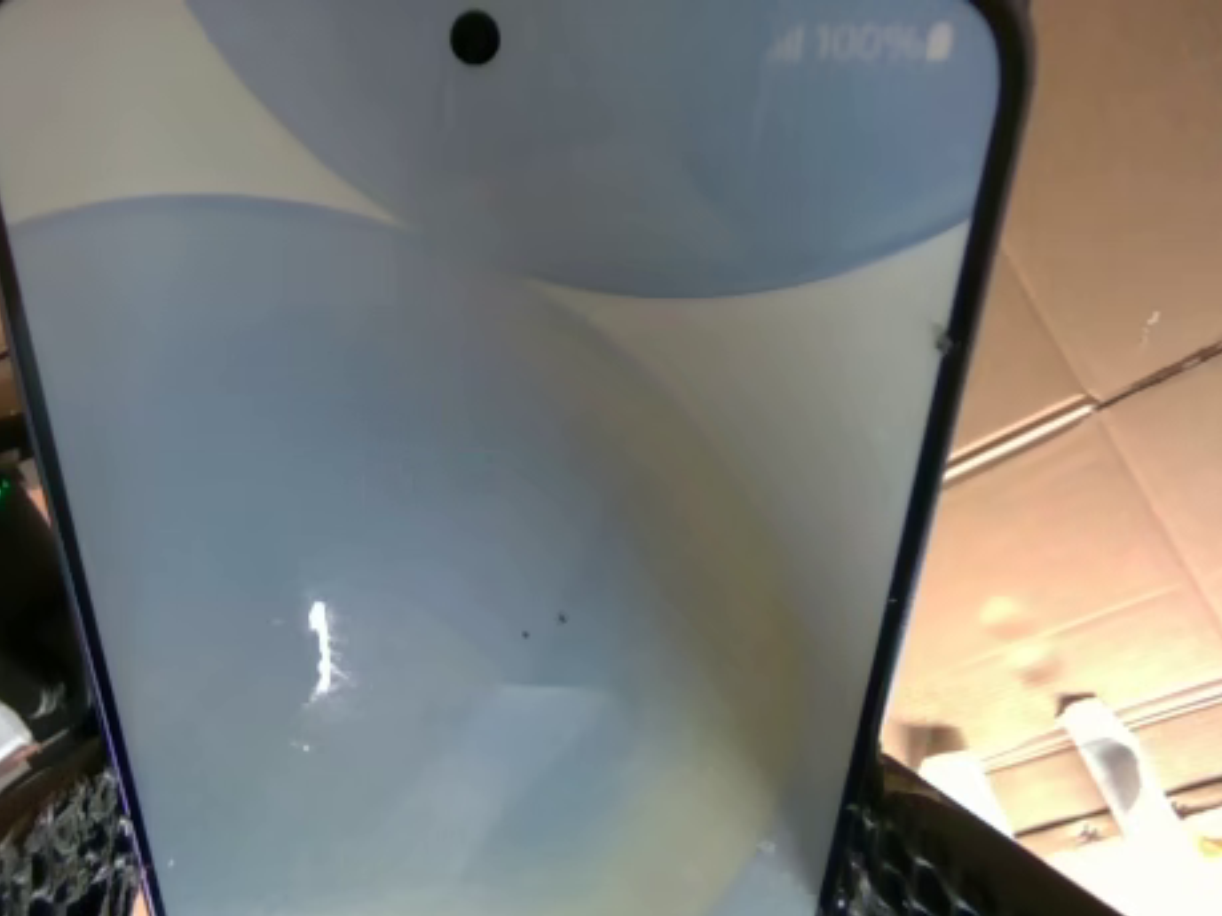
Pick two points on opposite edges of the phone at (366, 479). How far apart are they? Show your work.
True size ≈ 7.5 cm
Endpoints: (46, 479), (938, 479)
Apparent size = 938 - 46 = 892 px
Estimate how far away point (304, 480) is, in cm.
7.2
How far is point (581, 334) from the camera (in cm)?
6.8
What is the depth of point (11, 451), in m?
0.47
